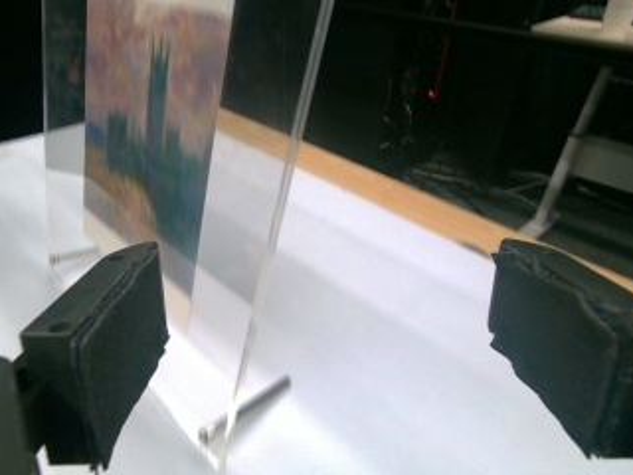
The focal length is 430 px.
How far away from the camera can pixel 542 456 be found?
26.5cm

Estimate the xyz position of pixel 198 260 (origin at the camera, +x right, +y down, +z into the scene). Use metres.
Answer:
(-0.059, 0.011, 0.213)

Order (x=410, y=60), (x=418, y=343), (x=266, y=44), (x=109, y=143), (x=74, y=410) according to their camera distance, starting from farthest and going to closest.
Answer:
(x=410, y=60)
(x=418, y=343)
(x=109, y=143)
(x=266, y=44)
(x=74, y=410)

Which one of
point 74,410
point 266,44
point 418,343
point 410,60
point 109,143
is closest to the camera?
point 74,410

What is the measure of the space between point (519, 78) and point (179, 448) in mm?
1764

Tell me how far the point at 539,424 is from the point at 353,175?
384 mm

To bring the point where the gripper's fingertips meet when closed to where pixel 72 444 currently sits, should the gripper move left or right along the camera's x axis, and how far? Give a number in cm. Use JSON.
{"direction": "left", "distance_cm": 3.8}

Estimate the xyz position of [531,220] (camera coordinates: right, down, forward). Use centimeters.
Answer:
(86.9, -6.9, 179.9)

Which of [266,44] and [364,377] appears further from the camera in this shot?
[364,377]

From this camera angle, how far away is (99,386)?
0.209 feet

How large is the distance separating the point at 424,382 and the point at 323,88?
162.5 cm

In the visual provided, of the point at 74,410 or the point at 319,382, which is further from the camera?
the point at 319,382

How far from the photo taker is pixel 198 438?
25.4cm

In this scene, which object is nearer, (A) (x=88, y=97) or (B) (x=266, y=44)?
(B) (x=266, y=44)

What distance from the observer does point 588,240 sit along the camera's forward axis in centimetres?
173.1

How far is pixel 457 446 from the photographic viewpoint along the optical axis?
0.265 metres

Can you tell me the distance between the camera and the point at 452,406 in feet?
0.940

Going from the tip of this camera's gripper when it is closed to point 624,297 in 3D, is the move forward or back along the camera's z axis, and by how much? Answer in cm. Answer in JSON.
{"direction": "back", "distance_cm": 4.1}

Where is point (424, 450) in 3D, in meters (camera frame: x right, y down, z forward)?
(0.064, 0.127, 0.260)

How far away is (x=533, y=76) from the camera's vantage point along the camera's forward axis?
1.661 meters

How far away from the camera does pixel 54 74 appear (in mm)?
289

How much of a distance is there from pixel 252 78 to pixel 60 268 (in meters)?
0.285

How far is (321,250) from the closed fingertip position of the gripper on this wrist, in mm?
303

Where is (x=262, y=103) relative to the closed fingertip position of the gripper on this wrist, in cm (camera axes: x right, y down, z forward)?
(-2.4, -6.0, 5.7)

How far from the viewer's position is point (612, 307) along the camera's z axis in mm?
68

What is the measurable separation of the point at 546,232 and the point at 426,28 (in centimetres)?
104.0

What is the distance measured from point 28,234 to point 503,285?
45.2cm
